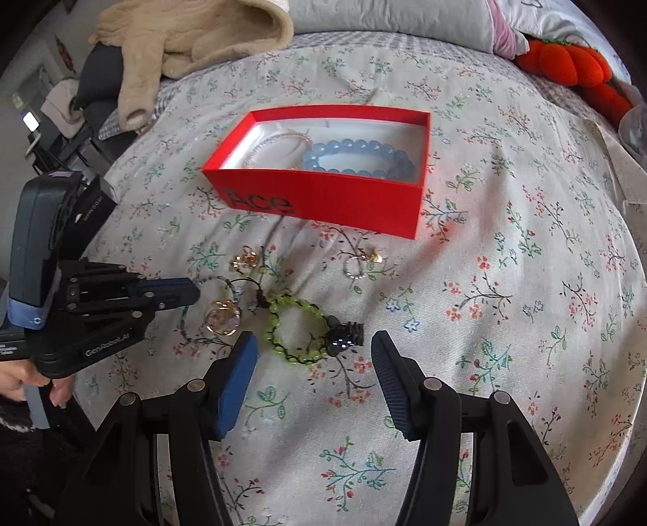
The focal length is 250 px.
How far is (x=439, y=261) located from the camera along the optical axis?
161 millimetres

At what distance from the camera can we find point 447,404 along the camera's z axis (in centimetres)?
6.3

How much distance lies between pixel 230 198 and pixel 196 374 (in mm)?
159

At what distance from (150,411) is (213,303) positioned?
13.5 cm

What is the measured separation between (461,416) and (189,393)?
3.47 inches

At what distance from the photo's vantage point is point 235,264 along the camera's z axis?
0.671ft

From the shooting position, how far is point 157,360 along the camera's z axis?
17.1cm

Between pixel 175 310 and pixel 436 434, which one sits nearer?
pixel 436 434

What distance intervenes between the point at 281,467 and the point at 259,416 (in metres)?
0.036

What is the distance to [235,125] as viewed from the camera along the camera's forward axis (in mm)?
310

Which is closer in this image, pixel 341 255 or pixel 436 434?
pixel 436 434

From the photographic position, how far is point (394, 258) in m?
0.174

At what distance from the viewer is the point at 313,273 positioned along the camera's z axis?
0.178 meters

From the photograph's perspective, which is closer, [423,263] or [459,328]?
[459,328]

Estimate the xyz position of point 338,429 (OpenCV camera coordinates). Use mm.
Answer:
(13, 92, 125)

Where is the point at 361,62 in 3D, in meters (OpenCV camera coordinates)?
(0.078, -0.364, 0.310)

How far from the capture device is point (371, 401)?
132 mm
